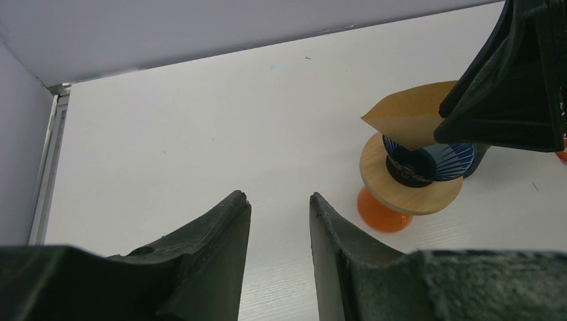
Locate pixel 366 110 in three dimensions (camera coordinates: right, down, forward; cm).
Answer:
(15.6, -10.5, 57.6)

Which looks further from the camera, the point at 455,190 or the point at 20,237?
the point at 20,237

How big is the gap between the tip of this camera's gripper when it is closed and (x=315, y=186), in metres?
0.347

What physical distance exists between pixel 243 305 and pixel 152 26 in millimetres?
560

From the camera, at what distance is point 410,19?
0.724 meters

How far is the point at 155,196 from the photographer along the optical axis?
49.0 centimetres

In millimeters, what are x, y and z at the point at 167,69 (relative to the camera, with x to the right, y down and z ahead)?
(-270, -212, 648)

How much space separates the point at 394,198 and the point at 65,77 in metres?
0.723

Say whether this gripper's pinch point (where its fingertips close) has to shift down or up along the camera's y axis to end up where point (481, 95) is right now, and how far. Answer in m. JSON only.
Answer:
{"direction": "up", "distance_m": 0.062}

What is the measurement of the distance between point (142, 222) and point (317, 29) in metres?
0.568

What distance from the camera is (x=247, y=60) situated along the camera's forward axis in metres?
0.658

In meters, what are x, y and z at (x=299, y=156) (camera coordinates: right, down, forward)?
(0.022, -0.014, 0.525)

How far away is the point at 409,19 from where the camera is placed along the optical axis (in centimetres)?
72.4

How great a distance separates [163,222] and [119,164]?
15.3 centimetres

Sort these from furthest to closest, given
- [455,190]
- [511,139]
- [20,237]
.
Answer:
1. [20,237]
2. [455,190]
3. [511,139]

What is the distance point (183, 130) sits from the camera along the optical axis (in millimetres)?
561

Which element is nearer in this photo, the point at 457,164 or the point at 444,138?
the point at 444,138

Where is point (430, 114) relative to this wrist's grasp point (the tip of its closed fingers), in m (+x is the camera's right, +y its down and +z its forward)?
(0.128, -0.059, 0.098)

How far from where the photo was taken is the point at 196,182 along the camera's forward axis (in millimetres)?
501

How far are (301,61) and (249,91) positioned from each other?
0.478 feet

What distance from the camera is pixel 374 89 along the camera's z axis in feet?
1.981

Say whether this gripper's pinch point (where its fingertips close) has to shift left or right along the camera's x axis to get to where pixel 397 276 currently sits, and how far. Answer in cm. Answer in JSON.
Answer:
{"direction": "right", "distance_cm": 1.9}

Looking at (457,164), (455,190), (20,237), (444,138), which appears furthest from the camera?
(20,237)

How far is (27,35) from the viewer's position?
21.50 inches

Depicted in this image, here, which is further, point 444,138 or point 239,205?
point 444,138

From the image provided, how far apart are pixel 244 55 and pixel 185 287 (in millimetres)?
671

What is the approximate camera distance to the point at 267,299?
1.325ft
